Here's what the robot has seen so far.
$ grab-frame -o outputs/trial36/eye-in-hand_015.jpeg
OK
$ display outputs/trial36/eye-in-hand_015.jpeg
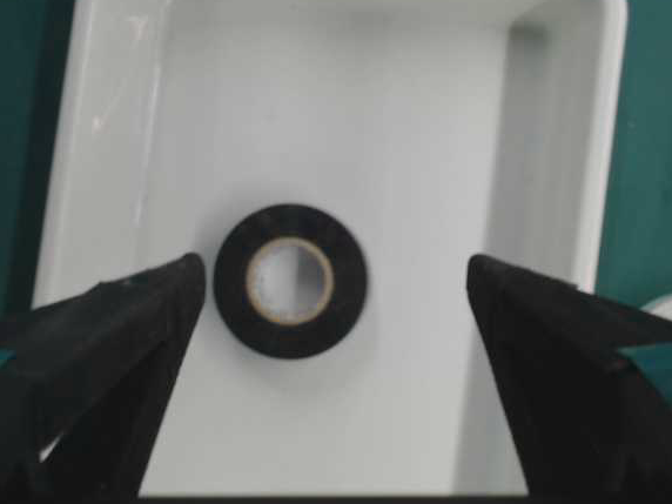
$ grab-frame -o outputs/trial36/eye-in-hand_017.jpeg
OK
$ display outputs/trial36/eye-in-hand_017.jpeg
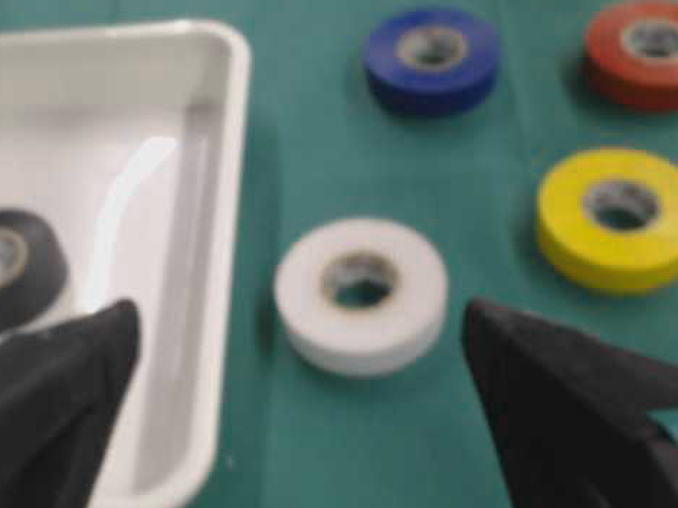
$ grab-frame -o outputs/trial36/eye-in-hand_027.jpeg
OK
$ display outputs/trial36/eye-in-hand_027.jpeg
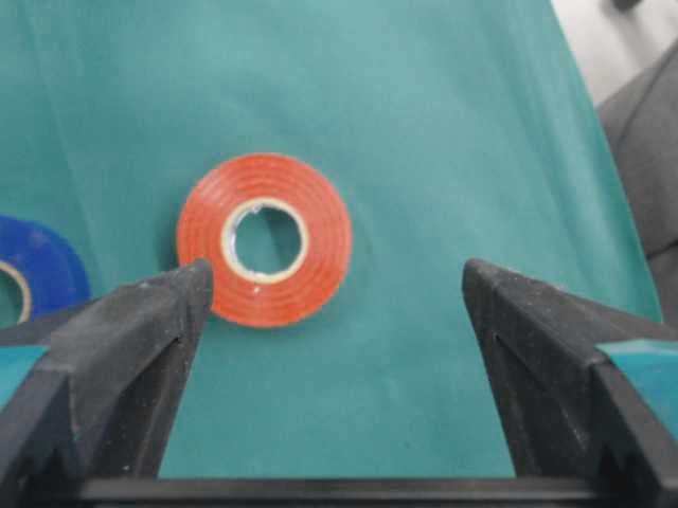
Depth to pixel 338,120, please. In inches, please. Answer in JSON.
{"result_in": 12}
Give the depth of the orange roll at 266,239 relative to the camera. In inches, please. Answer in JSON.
{"result_in": 12}
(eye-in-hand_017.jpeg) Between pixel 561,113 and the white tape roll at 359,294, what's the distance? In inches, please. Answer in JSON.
{"result_in": 6}
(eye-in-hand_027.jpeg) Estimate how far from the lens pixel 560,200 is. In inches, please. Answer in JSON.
{"result_in": 12}
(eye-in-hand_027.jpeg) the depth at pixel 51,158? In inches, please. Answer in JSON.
{"result_in": 12}
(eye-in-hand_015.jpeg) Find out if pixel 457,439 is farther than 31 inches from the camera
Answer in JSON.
{"result": false}
